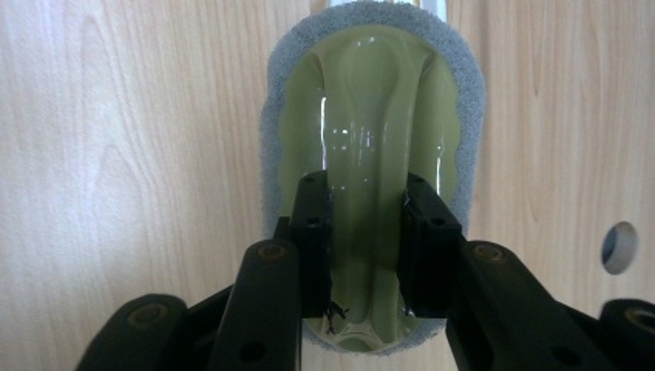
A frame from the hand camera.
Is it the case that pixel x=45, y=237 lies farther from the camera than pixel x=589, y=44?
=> no
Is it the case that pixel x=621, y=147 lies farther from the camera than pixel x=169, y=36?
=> yes
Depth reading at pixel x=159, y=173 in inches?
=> 7 inches
